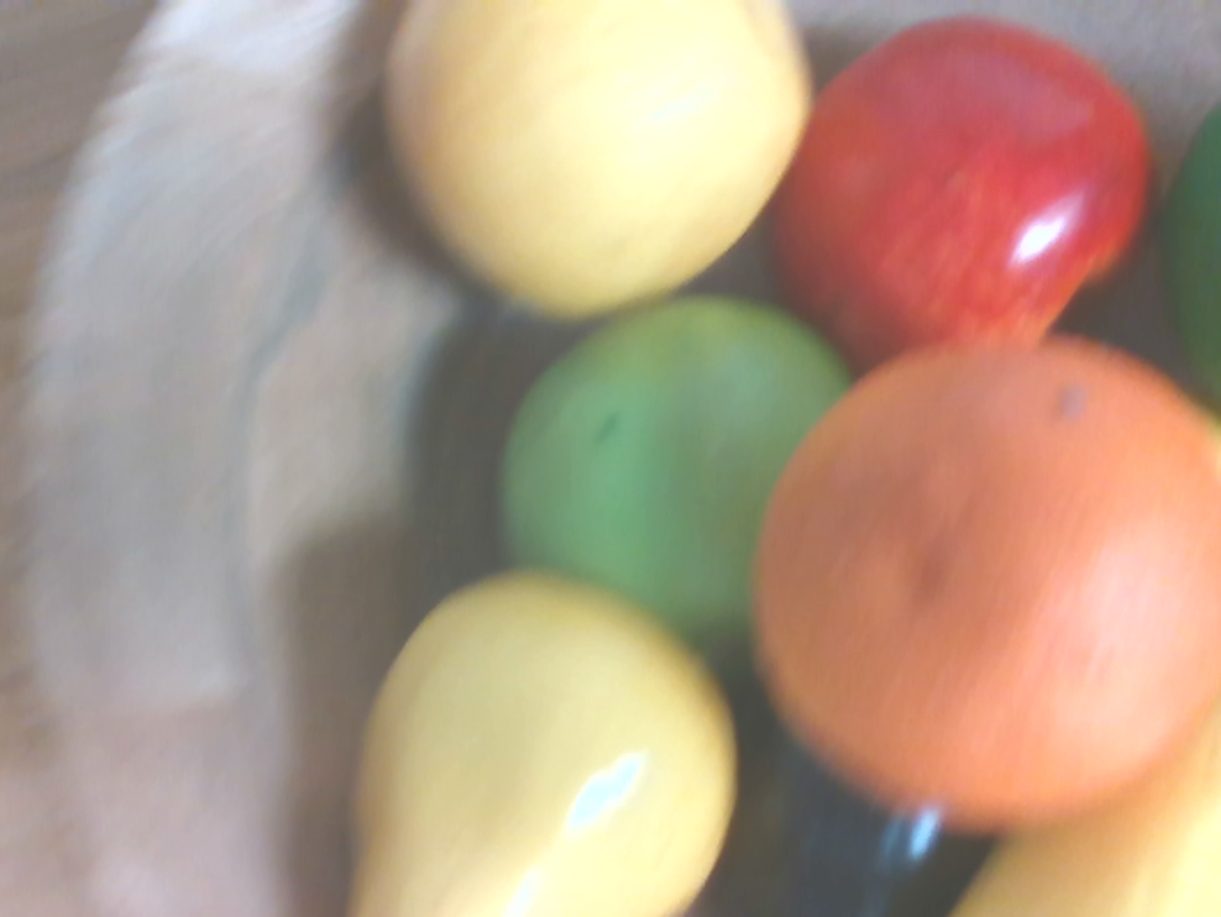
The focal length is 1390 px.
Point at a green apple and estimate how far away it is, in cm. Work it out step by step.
Location: (669, 461)
Opposite edges: (608, 585), (722, 298)
Apparent span = √((722 − 608)² + (585 − 298)²) = 309 px
Physical span ≈ 6.2 cm
Depth = focal length × physical span ÷ apparent span = 1390 × 6.2 ÷ 309 = 27.9 cm
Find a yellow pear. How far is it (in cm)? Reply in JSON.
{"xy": [540, 821], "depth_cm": 22.7}
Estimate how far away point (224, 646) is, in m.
0.275
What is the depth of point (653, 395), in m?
0.259
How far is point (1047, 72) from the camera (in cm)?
26.9
